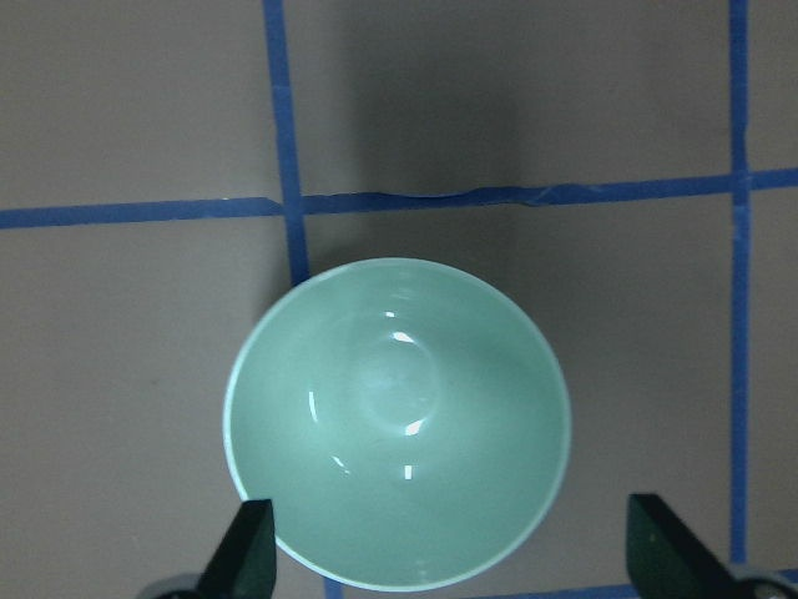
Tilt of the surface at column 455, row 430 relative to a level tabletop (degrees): 24
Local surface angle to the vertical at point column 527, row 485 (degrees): 21
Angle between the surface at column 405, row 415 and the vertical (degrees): 85
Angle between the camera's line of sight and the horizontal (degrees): 81
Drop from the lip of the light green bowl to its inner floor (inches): 2.4
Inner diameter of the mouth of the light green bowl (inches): 5.5
